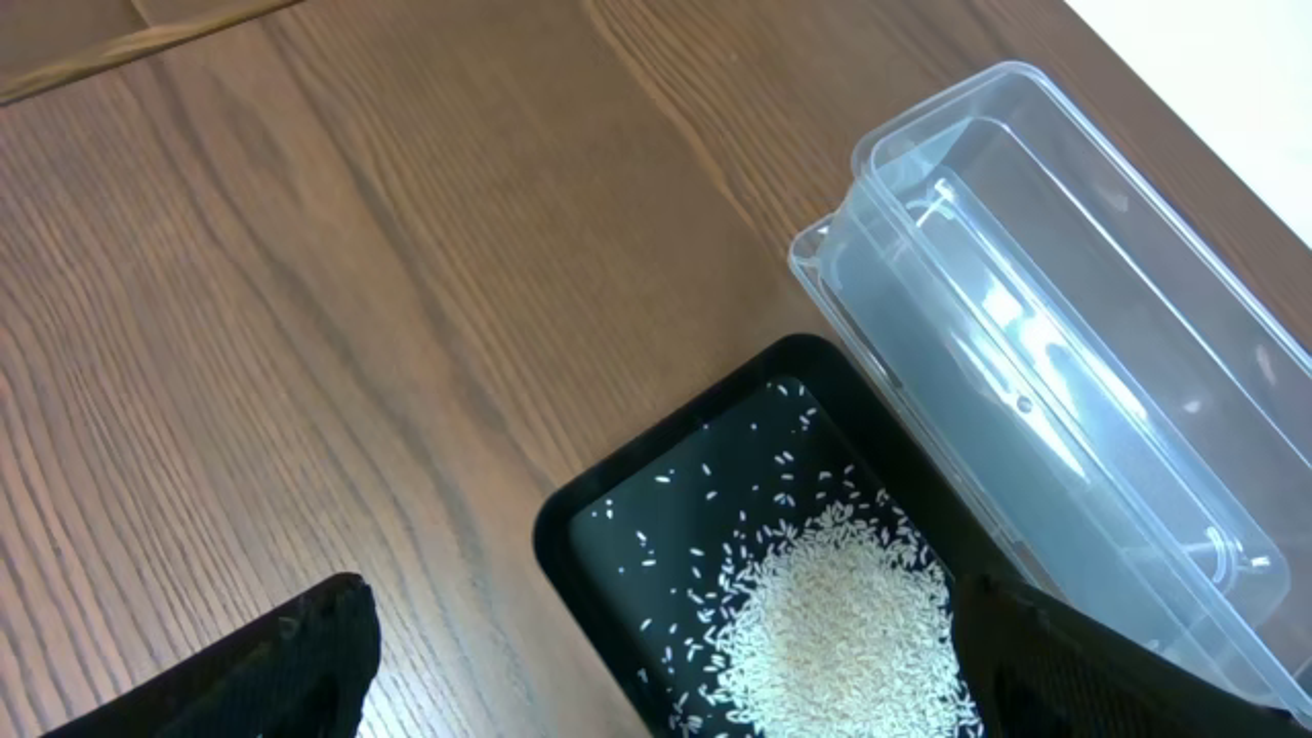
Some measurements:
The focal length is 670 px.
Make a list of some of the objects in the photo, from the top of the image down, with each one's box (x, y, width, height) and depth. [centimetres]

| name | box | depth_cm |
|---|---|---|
| clear plastic container | [791, 61, 521, 665] | 40.1 |
| black tray | [535, 336, 480, 398] | 37.2 |

